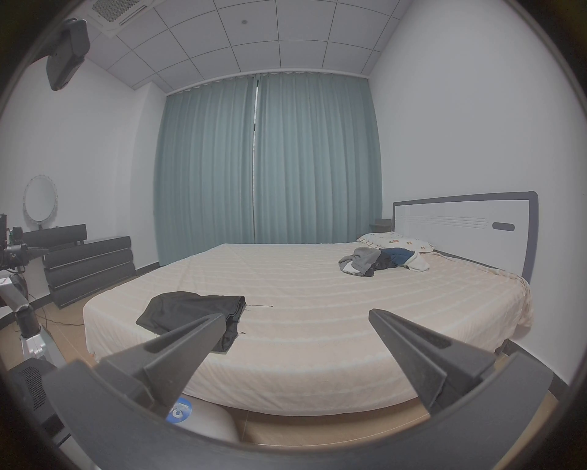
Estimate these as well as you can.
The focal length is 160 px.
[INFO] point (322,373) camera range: 0.26 metres
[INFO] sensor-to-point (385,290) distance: 0.56 metres
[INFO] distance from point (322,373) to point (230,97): 2.88 metres
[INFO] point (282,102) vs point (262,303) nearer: point (262,303)
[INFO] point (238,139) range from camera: 1.83 metres
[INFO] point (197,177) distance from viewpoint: 1.89 metres
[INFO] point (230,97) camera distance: 1.74 metres
